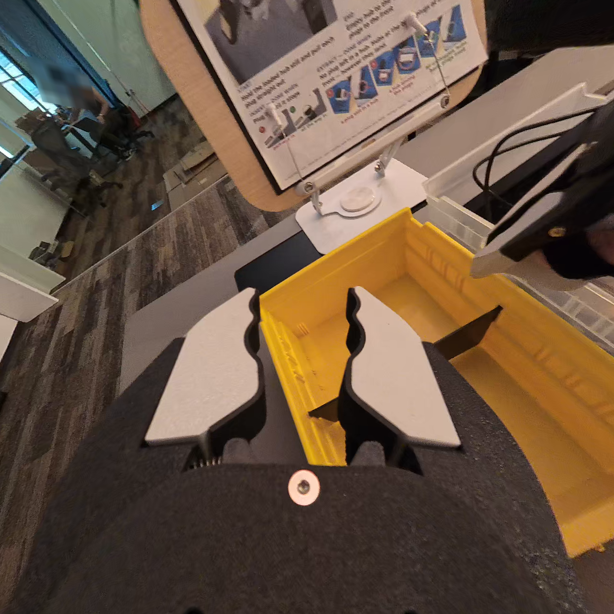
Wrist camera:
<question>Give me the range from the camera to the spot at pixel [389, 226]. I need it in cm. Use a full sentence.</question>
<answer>The estimated depth of the spot at pixel [389, 226] from the camera is 30.1 centimetres.</answer>
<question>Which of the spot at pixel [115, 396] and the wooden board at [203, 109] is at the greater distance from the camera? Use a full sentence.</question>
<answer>Comparing the wooden board at [203, 109] and the spot at pixel [115, 396], the more distant object is the spot at pixel [115, 396].</answer>
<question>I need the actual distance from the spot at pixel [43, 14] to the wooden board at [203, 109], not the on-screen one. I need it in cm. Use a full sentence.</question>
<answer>The estimated distance from the wooden board at [203, 109] to the spot at pixel [43, 14] is 727.3 centimetres.</answer>
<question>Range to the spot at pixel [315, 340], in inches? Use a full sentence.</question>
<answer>Measured from the camera, the spot at pixel [315, 340] is 14.4 inches away.</answer>
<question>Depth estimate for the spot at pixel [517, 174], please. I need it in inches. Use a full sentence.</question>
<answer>Looking through the camera, the spot at pixel [517, 174] is about 11.6 inches away.</answer>
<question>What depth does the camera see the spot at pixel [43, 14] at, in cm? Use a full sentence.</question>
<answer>From the viewpoint of this photo, the spot at pixel [43, 14] is 417.3 centimetres away.</answer>
